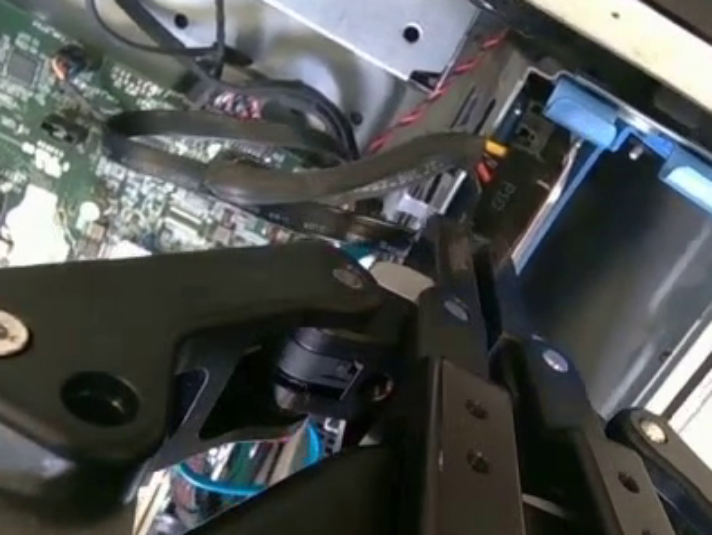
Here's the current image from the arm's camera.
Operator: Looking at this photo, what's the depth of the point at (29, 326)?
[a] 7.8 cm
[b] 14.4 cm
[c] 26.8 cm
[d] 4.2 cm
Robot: [a]
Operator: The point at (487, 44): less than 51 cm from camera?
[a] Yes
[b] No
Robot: [a]
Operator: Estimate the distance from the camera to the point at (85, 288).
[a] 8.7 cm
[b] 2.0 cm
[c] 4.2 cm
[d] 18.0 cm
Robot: [a]
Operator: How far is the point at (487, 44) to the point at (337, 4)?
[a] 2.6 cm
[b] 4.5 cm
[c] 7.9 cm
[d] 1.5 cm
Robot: [b]
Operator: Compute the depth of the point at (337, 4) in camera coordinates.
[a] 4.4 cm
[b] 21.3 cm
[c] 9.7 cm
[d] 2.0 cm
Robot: [b]
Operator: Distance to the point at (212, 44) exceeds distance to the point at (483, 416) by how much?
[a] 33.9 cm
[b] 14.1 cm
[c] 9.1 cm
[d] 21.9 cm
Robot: [d]
